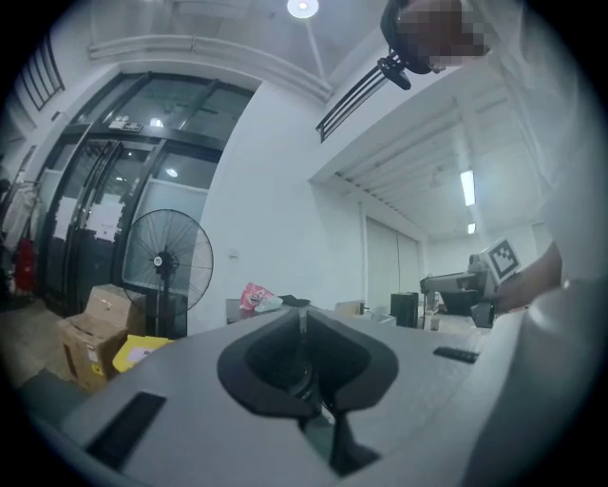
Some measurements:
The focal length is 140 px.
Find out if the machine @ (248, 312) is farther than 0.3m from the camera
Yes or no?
Yes

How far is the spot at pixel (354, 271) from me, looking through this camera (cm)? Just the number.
220

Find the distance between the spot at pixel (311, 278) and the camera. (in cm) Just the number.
177

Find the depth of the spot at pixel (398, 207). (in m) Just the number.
2.98

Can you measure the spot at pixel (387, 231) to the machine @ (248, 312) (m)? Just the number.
3.58

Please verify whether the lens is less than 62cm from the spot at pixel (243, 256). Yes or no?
No

